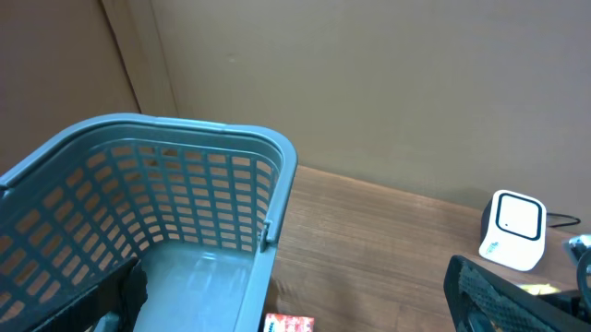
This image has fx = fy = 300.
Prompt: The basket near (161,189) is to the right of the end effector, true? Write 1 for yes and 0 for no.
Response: 0

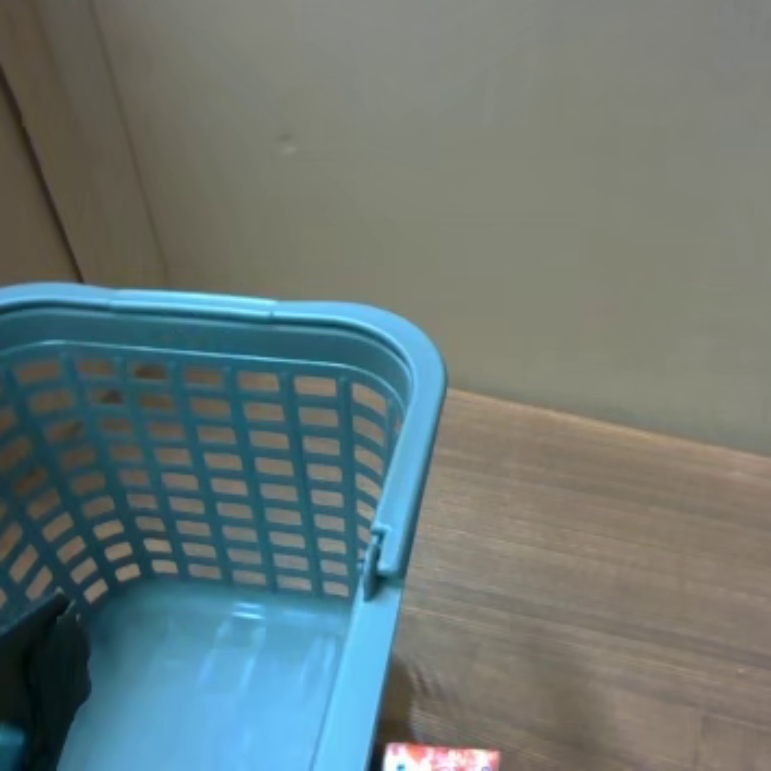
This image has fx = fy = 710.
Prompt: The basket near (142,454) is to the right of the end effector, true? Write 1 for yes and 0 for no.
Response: 0

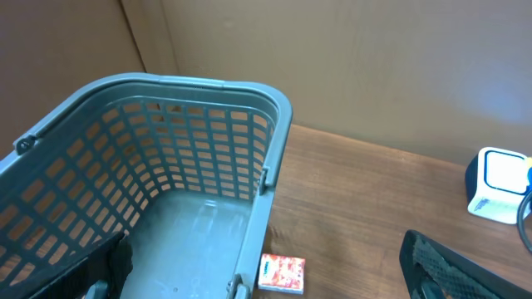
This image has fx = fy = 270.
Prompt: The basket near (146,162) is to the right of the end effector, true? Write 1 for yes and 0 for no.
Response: 0

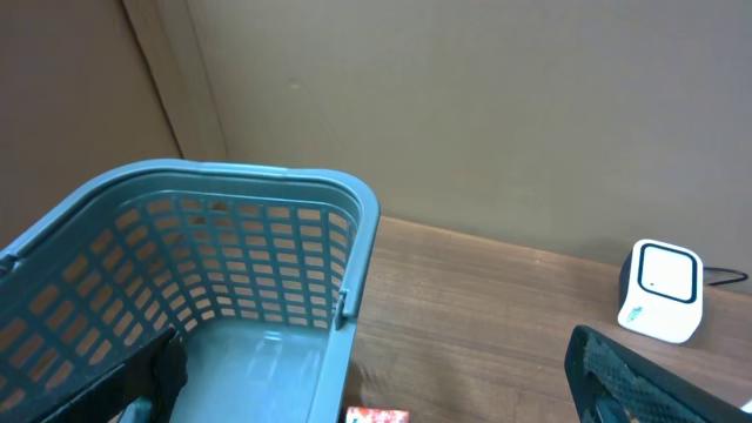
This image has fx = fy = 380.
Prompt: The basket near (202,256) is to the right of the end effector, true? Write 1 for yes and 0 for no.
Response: 0

